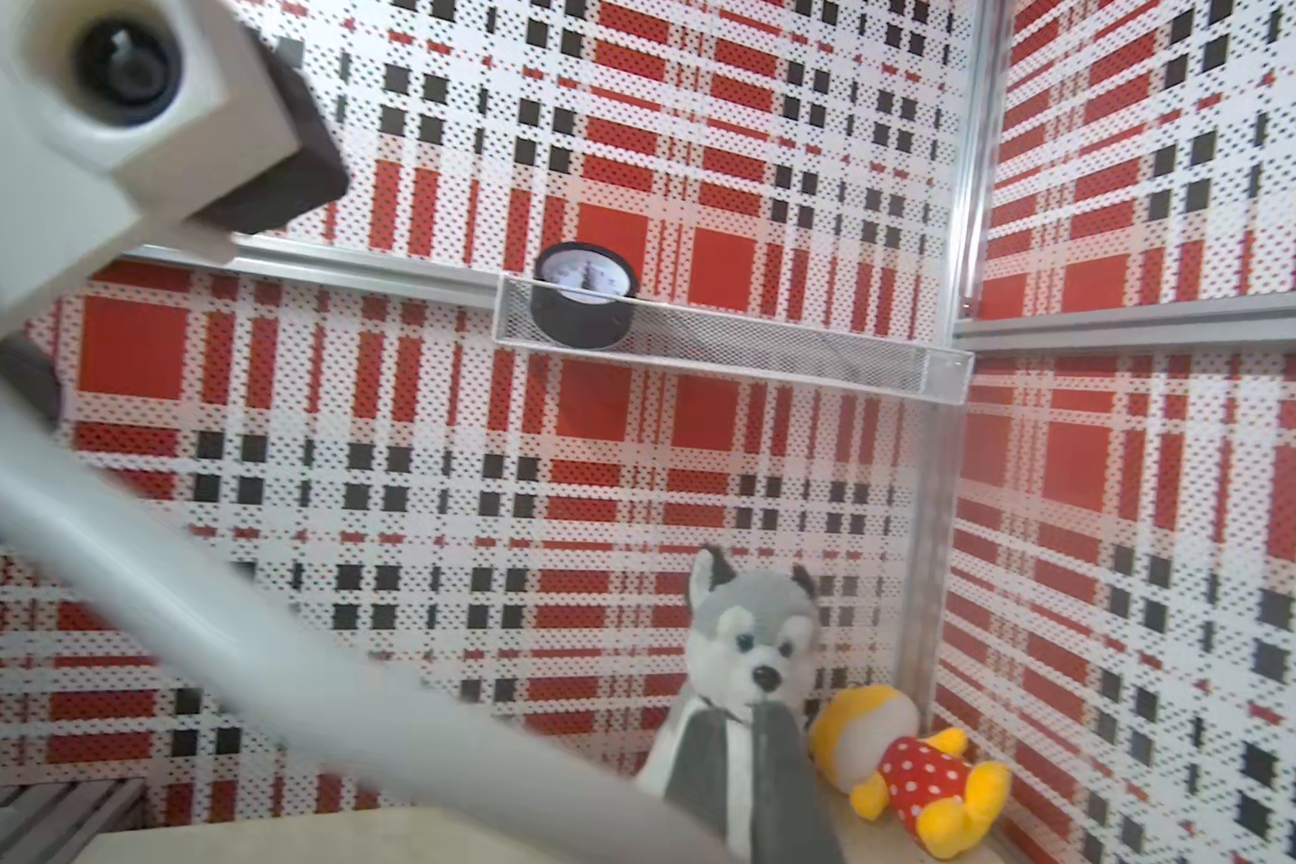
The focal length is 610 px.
Q1. For an observer opposite the camera and looking at it, does the alarm clock appear to the left of the yellow toy?
(A) yes
(B) no
A1. B

Q2. If the arm must grab whichever item is horizontally nearer the right edge of the image, which does it take, the yellow toy or the alarm clock?
(A) the alarm clock
(B) the yellow toy
A2. B

Q3. Sweeping upward from the bottom border of the picture, would the alarm clock be reached after the yellow toy?
(A) no
(B) yes
A3. B

Q4. Viewing this photo on a small screen that starts at the top and scrolls down, which of the alarm clock or the yellow toy comes into view last?
(A) the alarm clock
(B) the yellow toy
A4. B

